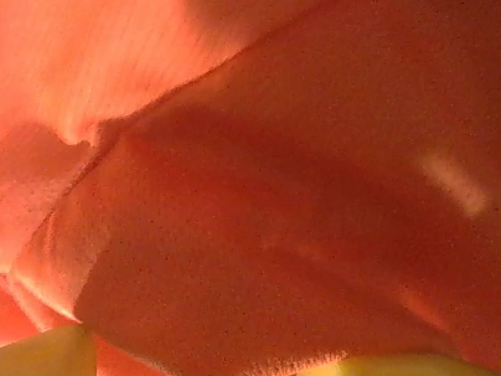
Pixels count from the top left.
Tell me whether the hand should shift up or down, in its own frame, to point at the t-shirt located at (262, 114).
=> up
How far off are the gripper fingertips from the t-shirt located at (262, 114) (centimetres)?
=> 4.6 cm
